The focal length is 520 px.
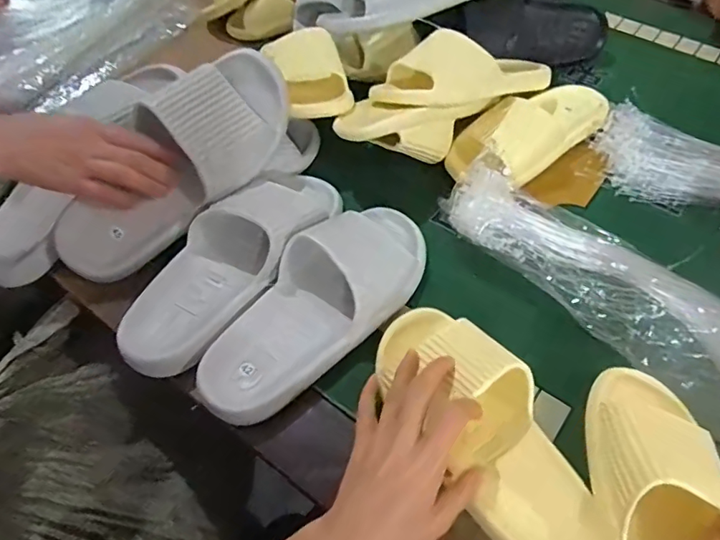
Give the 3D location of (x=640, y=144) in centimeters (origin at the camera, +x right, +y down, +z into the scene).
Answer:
(34.5, -15.4, 63.8)

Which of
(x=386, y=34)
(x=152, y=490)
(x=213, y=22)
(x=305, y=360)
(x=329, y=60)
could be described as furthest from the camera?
(x=213, y=22)

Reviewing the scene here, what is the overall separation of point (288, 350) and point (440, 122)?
1.059ft

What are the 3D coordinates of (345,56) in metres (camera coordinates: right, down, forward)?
(-0.020, -0.299, 0.746)

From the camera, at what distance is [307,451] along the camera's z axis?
444mm

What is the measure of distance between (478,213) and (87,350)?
1.414 ft

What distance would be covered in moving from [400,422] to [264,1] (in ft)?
2.396

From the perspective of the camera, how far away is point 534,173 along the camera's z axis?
2.027ft

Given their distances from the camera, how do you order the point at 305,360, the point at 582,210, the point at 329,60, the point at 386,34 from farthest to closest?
the point at 386,34
the point at 329,60
the point at 582,210
the point at 305,360

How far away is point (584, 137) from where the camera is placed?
2.164ft

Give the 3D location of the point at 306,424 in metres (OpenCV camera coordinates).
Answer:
(-0.047, 0.136, 0.452)

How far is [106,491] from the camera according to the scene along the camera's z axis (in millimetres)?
507

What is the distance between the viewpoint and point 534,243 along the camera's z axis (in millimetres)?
516

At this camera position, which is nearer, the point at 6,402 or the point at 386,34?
the point at 6,402

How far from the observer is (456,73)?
593 millimetres

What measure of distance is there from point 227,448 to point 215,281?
0.214 m

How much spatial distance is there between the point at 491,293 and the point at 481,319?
0.030 m

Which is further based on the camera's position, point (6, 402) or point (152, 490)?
point (152, 490)

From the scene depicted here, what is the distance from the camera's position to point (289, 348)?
1.565 feet

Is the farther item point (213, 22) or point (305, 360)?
point (213, 22)

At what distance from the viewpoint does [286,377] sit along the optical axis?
456 millimetres

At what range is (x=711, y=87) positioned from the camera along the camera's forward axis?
2.248ft

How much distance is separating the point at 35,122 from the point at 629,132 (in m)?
0.764
